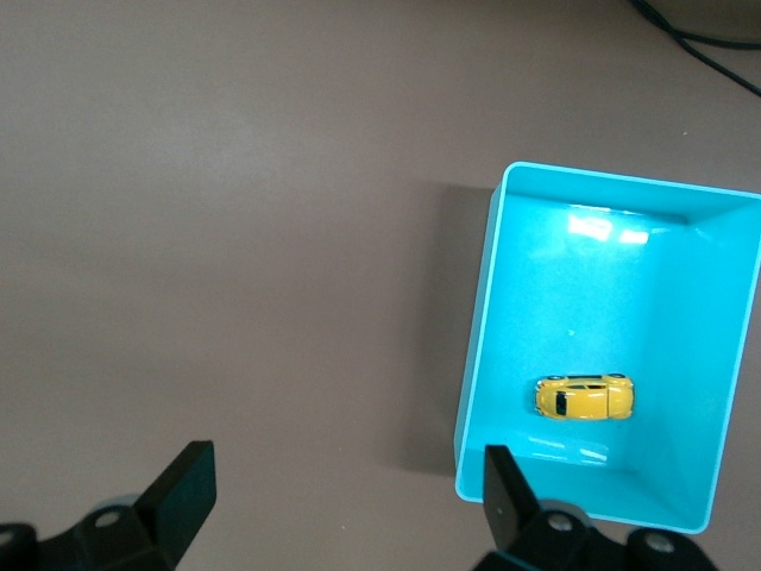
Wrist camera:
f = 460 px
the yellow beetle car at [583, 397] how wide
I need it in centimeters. 4.7 cm or so.
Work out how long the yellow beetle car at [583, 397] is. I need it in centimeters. I'd guess 10.4 cm.
